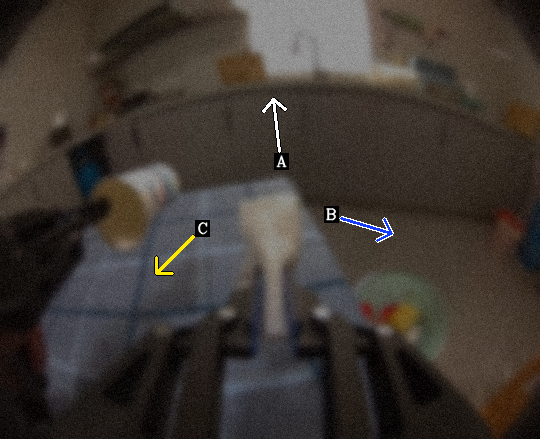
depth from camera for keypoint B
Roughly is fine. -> ~1047 millimeters
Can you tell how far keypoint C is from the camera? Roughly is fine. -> ~283 millimeters
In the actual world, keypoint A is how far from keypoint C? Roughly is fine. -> ~1024 millimeters
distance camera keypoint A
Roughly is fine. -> ~970 millimeters
